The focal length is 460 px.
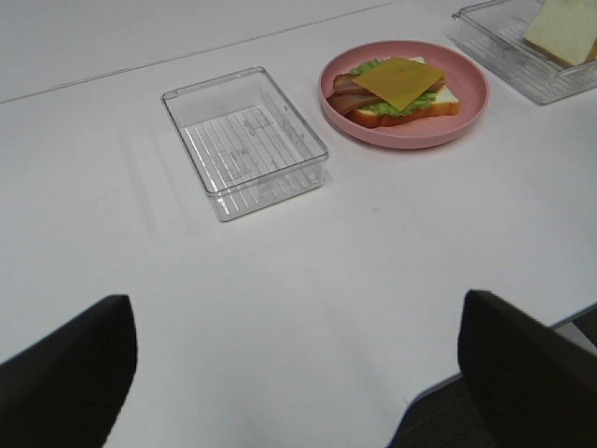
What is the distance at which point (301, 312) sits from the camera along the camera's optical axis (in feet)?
1.328

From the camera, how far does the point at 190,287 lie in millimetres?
427

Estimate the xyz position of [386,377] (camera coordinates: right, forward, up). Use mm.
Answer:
(71, 363, -137)

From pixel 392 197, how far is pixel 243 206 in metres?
0.158

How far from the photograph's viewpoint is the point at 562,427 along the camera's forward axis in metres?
0.080

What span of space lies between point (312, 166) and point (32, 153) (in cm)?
34.9

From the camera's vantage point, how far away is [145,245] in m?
0.462

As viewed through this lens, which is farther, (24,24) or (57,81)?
(24,24)

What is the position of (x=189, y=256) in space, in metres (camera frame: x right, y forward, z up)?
(-0.104, 0.451, -0.052)

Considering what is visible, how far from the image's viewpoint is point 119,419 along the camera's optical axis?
35.1cm

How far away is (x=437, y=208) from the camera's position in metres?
0.479

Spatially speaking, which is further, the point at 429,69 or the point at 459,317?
the point at 429,69

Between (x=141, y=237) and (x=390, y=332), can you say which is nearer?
(x=390, y=332)

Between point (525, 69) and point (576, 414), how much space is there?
23.69 inches

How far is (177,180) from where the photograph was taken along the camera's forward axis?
0.523 m

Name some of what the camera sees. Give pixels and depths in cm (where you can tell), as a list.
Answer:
- clear tray (243, 141)
- sandwich (396, 89): 56.0 cm

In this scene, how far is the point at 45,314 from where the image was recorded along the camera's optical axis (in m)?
0.414

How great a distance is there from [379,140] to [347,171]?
2.08 inches
